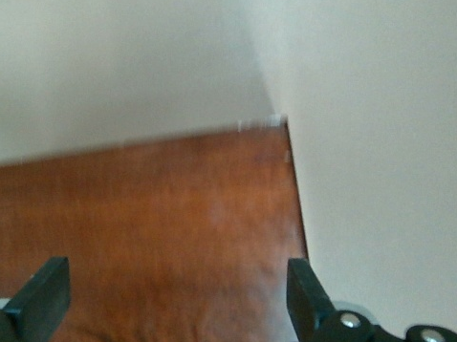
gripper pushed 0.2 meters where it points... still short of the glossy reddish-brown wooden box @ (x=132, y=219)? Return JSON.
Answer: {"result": false}
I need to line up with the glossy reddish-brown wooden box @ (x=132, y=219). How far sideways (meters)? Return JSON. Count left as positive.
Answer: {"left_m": 0.037}
